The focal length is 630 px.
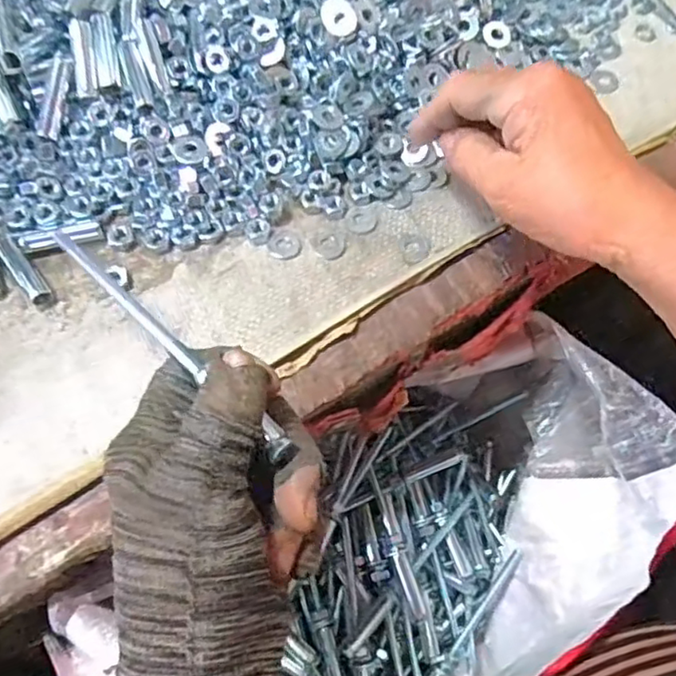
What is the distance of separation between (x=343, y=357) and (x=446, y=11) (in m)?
0.23

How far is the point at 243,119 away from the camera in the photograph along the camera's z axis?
1.187 feet

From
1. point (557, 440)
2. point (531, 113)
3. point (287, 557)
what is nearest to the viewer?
point (287, 557)

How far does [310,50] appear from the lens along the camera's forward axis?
0.37 m

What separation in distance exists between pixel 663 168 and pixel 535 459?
207 millimetres

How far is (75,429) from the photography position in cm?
31.3

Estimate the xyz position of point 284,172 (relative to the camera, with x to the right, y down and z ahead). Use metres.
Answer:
(-0.031, -0.096, 0.367)

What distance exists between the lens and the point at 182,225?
13.92 inches

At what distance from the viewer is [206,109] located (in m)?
0.36

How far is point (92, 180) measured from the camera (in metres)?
0.35

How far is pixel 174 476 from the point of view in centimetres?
21.9

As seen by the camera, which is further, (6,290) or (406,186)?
(406,186)

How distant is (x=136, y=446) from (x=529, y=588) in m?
0.33

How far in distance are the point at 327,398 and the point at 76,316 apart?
14.1 cm

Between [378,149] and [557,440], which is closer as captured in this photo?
[378,149]

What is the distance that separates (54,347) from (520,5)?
0.37m

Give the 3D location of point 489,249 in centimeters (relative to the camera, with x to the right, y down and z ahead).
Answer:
(8.7, -5.1, 36.6)

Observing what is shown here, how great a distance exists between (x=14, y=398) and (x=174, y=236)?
118 millimetres

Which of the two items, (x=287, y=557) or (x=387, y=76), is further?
(x=387, y=76)

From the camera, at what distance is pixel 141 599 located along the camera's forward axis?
20.7 centimetres

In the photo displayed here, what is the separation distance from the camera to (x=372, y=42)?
381 millimetres

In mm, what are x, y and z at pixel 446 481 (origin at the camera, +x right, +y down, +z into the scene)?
(87, 115, 506)

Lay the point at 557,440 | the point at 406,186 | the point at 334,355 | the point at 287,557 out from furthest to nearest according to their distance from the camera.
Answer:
1. the point at 557,440
2. the point at 406,186
3. the point at 334,355
4. the point at 287,557
